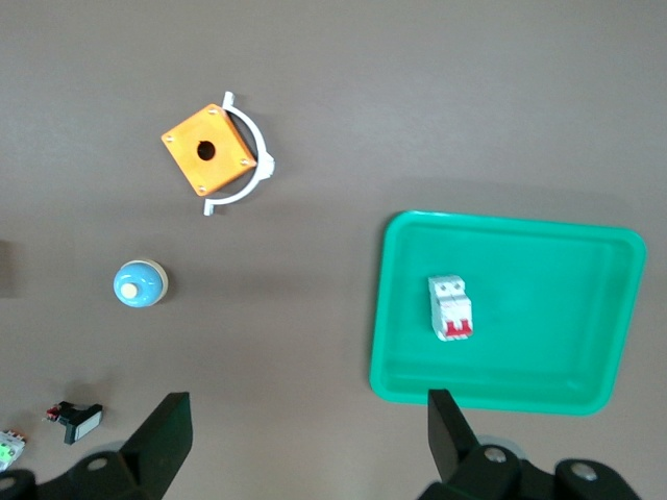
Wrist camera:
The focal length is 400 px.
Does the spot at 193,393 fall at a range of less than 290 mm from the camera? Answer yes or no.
No.
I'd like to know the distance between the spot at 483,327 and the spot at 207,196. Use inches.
Around 15.9 in.
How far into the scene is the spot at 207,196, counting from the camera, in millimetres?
Around 514 mm.
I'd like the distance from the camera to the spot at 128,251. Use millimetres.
Around 532 mm.
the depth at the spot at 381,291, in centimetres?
Around 51.3 cm.
